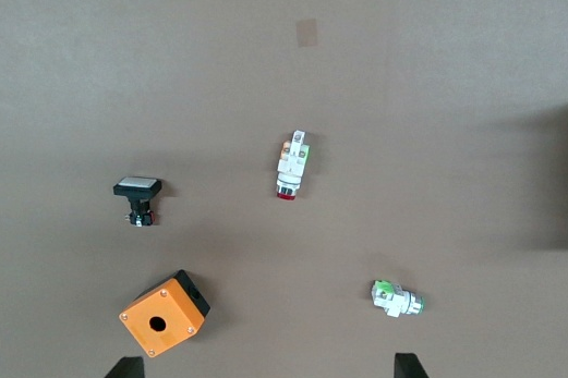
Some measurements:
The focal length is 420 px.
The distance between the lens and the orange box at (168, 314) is 52.5 centimetres.
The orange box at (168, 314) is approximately 9.5 centimetres in width.
